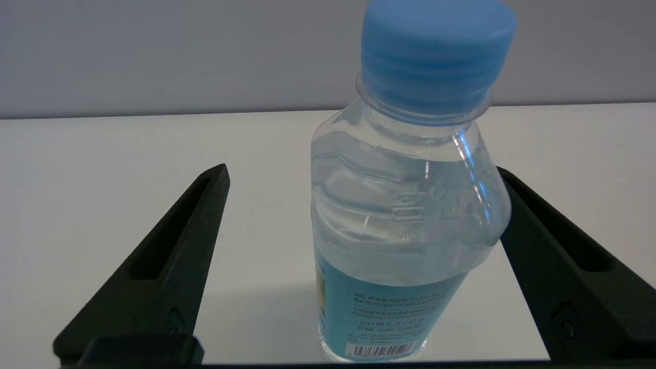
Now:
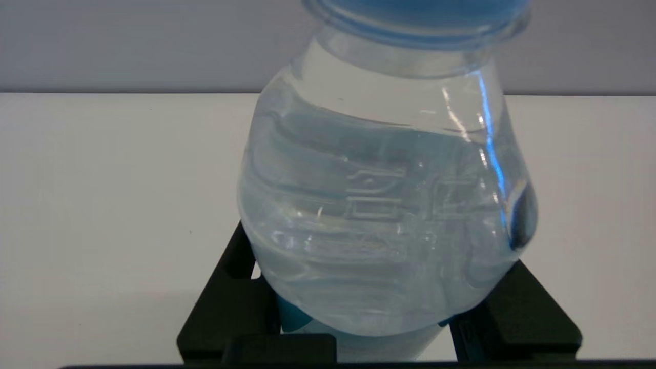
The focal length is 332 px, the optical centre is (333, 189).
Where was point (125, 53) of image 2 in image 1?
[156, 81]
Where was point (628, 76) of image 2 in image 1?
[611, 85]
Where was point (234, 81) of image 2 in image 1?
[251, 102]
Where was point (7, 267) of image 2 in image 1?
[74, 267]
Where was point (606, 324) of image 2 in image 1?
hidden
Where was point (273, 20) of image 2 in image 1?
[285, 49]
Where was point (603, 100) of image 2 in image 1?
[590, 107]
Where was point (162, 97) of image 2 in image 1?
[188, 118]
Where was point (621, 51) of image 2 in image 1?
[602, 63]
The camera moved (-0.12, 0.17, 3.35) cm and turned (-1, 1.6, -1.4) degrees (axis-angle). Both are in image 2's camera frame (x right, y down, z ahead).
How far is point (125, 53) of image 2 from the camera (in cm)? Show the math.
Same point in image 1: (156, 81)
Lens distortion: small
Without the rotation = (156, 81) rotated by (1, -1.6, 1.4) degrees = (146, 68)
Parallax in x = 146 - 125 = 21 px
Pixels from centre = 146 - 333 = -187 px
Depth = (focal length × move right - pixels from centre × move ahead) / parallax = (332 × (-0.12) - (-187) × 3.35) / 21 = (-39.84 - (-626.45)) / 21 = 586.61 / 21 = 27.9 cm
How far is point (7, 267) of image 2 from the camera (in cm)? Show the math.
Same point in image 1: (74, 267)
Lens distortion: small
Without the rotation = (74, 267) rotated by (1, -1.6, 1.4) degrees = (58, 256)
Parallax in x = 58 - 7 = 51 px
Pixels from centre = 58 - 333 = -275 px
Depth = (focal length × move right - pixels from centre × move ahead) / parallax = (332 × (-0.12) - (-275) × 3.35) / 51 = (-39.84 - (-921.25)) / 51 = 881.41 / 51 = 17.3 cm
